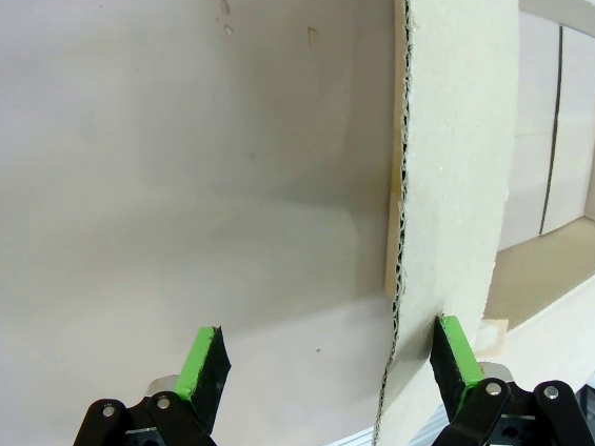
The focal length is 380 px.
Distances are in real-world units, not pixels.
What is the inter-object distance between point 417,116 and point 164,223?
17.4cm

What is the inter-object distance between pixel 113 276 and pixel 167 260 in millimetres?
39

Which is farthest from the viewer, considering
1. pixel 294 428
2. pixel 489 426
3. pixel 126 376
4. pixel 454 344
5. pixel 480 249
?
pixel 294 428

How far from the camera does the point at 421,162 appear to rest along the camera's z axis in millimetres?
117

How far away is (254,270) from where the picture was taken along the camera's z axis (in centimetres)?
26.9

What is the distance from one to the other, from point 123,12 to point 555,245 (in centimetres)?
45.5

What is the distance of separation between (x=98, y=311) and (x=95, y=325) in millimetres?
12

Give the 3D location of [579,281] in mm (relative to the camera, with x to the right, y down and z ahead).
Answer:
(253, 54, 275)

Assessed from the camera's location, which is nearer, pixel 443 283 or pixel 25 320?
pixel 443 283

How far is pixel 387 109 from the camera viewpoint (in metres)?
0.263

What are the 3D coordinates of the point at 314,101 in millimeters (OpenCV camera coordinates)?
(11, -79, 240)

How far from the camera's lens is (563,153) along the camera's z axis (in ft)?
1.195

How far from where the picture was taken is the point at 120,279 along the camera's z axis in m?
0.233

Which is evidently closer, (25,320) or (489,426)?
(489,426)

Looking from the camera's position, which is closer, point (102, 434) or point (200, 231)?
point (102, 434)

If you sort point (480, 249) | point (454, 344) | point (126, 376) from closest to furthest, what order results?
point (454, 344)
point (480, 249)
point (126, 376)

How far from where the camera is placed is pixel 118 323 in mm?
243

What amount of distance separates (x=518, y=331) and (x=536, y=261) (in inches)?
4.95

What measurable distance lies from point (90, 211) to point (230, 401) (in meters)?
0.202

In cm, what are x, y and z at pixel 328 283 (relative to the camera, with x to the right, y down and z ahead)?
(2.4, 4.8, 29.9)

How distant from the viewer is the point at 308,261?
284 millimetres

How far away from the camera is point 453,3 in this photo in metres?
0.107

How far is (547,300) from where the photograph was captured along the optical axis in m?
0.262
